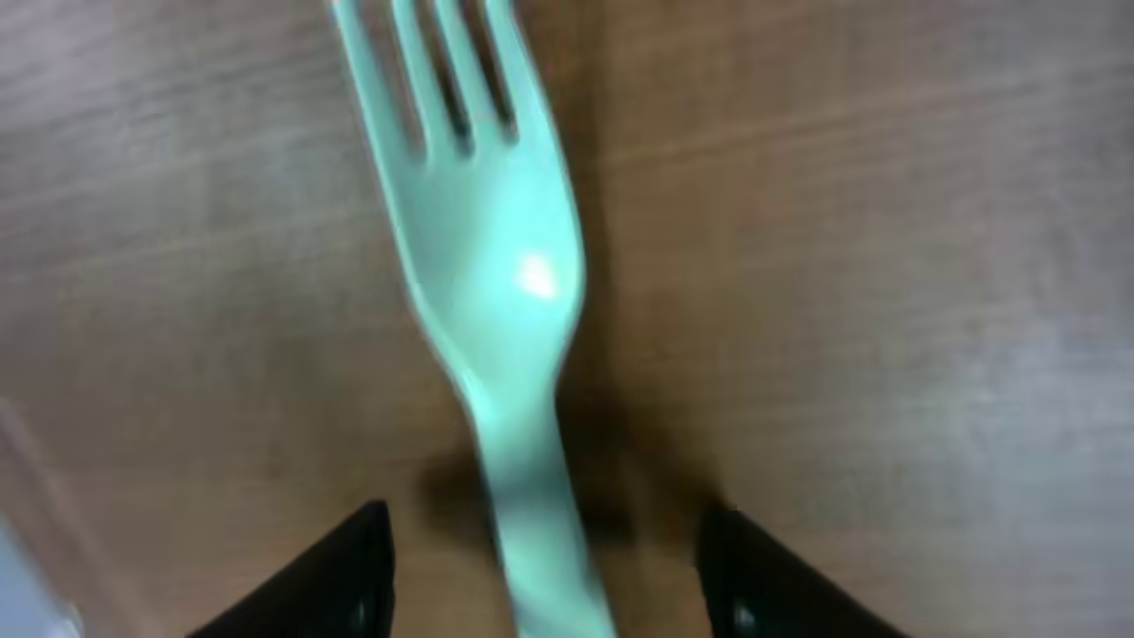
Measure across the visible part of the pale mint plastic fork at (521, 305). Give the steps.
Physical size ≈ 2.4 cm
Edge pixels: (422, 332), (583, 289)
Size in pixels = √((583 - 422)² + (332 - 289)²) = 167 px
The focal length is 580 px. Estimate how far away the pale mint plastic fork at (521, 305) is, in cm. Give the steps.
Distance from the camera = focal length · physical size / size in pixels = 580 · 2.4 / 167 = 8.3 cm
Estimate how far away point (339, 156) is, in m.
0.083
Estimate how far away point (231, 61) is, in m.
0.079
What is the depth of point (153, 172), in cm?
8.7
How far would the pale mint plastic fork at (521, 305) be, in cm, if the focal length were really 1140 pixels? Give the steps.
Distance from the camera = focal length · physical size / size in pixels = 1140 · 2.4 / 167 = 16.4 cm
